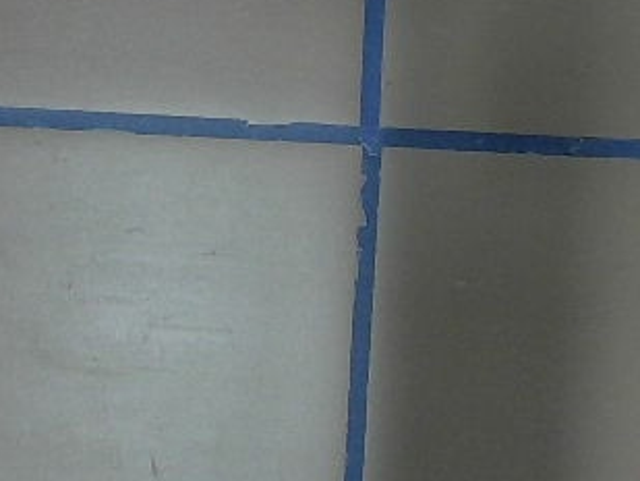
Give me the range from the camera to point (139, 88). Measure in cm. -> 48.7
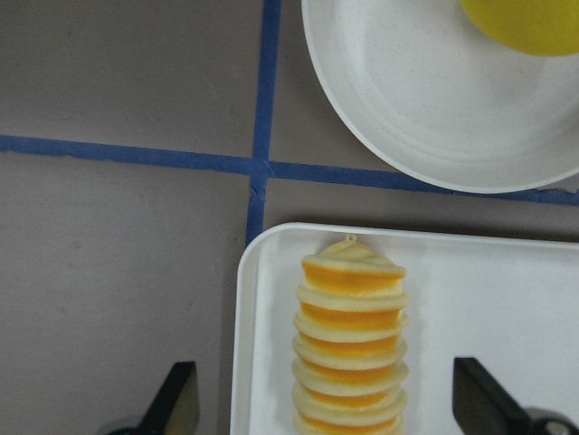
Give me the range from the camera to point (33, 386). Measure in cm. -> 28.7
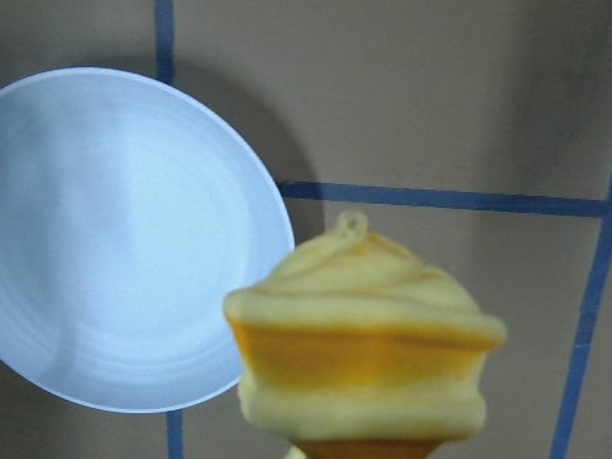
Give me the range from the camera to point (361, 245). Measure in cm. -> 12.7
